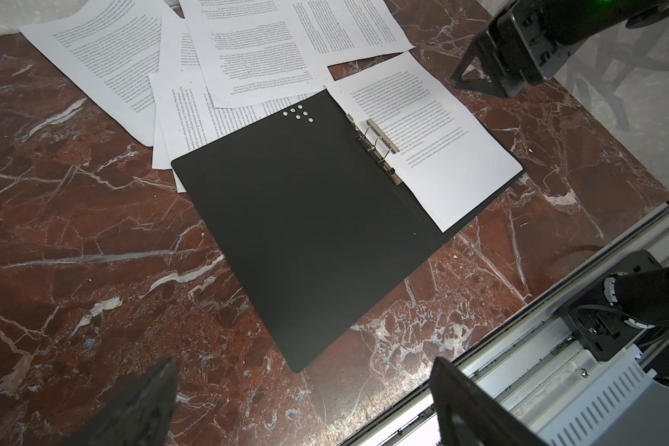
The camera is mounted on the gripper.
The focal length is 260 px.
Along the line the hand is pointing, how far ahead of the fingertips does the folder located at (320, 227) lie, in centimeters? Leave out the unit.
Answer: 25.1
how far ahead along the gripper direction is the paper located at (452, 164)
Give it in centimeters. Leave out the unit.
Answer: 35.0
Left or right: which way must the jaws travel to line up with the folder located at (320, 227)?
Answer: right
Would the gripper have to move left or right to meet the paper located at (452, 164)?
Answer: right
